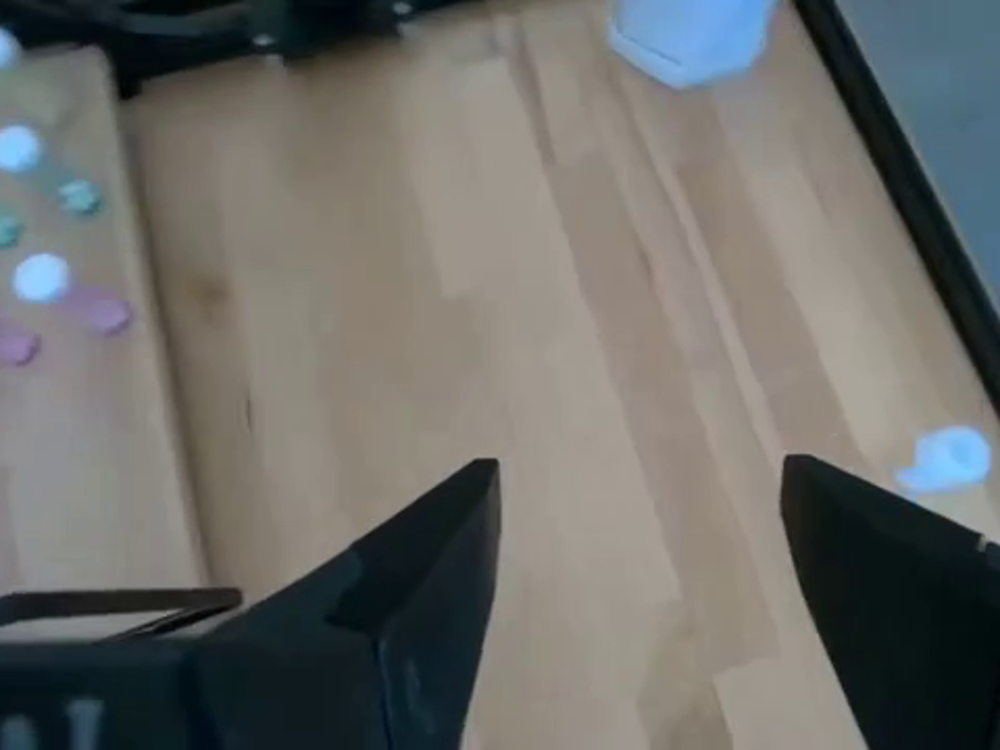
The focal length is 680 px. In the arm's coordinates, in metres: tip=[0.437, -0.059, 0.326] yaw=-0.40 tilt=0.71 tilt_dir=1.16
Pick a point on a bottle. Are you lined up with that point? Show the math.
Bottle: at (951, 457)
Going straight down, the gripper lands at: (595, 581)
Offset right in the picture ≈ 0.203 m
Offset up in the picture ≈ 0.065 m
Picture right, in the arm's axes = (cos(yaw), sin(yaw)) = (cos(-0.40), sin(-0.40)) = (0.921, -0.389)
Picture up, in the arm's axes = (-sin(yaw), cos(yaw)) = (0.389, 0.921)
Move = offset right × picture right + offset up × picture up = 0.203 × (0.921, -0.389) + 0.065 × (0.389, 0.921) = (0.212, -0.019) m
New position = tip + move = (0.437, -0.059) + (0.212, -0.019) = (0.649, -0.078) m
Distance to move = √(0.212² + (-0.019)²) = 0.213 m
Lined up (within 0.02 m)? 0.213 ≥ 0.02, so no
